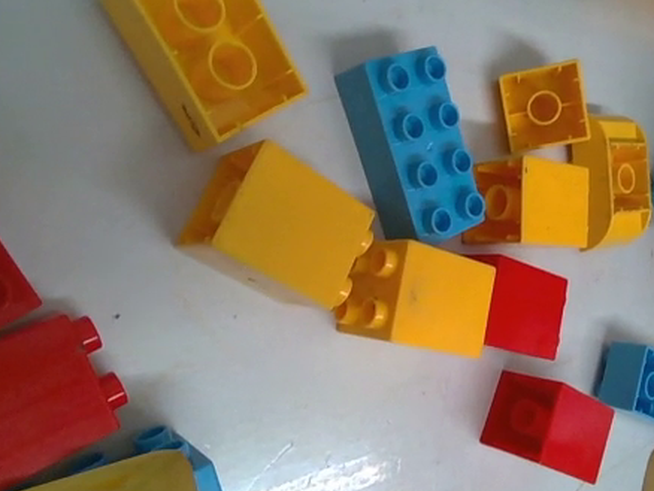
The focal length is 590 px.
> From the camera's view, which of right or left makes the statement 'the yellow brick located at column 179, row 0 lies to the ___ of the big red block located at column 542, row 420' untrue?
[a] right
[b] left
a
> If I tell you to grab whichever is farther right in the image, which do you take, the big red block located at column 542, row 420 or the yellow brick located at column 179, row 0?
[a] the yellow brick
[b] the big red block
b
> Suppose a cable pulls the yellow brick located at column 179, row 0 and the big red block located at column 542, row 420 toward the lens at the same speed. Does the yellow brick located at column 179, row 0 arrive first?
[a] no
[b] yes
b
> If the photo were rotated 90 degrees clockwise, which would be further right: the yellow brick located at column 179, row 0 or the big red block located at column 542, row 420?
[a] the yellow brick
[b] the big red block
a
